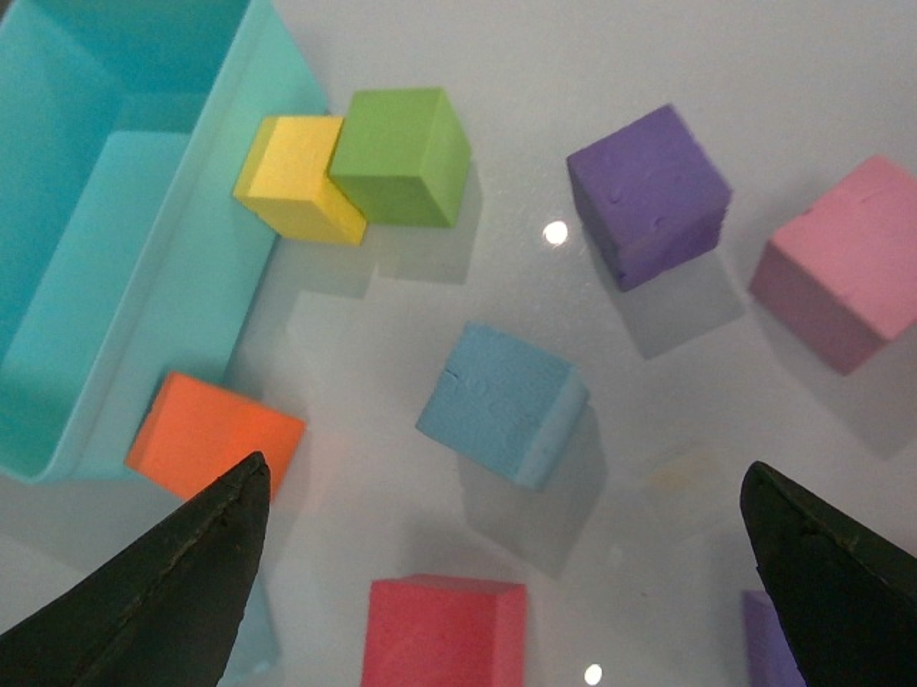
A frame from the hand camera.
Prompt: Does the purple cube at pixel <651, 196> lie left or right of the jaws? Answer in a sentence.
Response: The side of the gripper that the purple cube at pixel <651, 196> is on is the right.

Prompt: From where this photo was taken, how far away is the purple cube at pixel <651, 196>? Roughly is fine. Answer in a sentence.
Response: The purple cube at pixel <651, 196> sits 27 centimeters from the camera.

